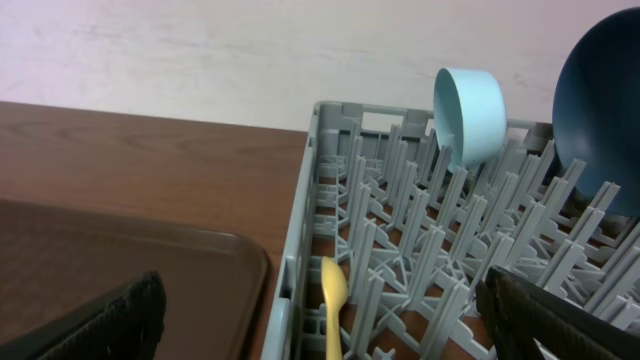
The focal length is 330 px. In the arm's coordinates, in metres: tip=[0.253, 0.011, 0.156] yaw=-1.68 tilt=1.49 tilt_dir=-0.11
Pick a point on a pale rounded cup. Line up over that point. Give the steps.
Pale rounded cup: at (470, 111)
Where the gripper would land: below the picture
Offset right in the picture ≈ 0.148 m
Offset up in the picture ≈ 0.240 m
Picture right, in the arm's axes = (cos(yaw), sin(yaw)) = (cos(-1.68), sin(-1.68)) = (-0.109, -0.994)
Picture up, in the arm's axes = (-sin(yaw), cos(yaw)) = (0.994, -0.109)
Move = offset right × picture right + offset up × picture up = 0.148 × (-0.109, -0.994) + 0.240 × (0.994, -0.109) = (0.222, -0.173) m
Target = tip + move = (0.253, 0.011) + (0.222, -0.173) = (0.475, -0.162) m
Distance to move = √(0.222² + (-0.173)²) = 0.281 m
Lined up to begin with (within 0.02 m)? 0.281 ≥ 0.02, so no
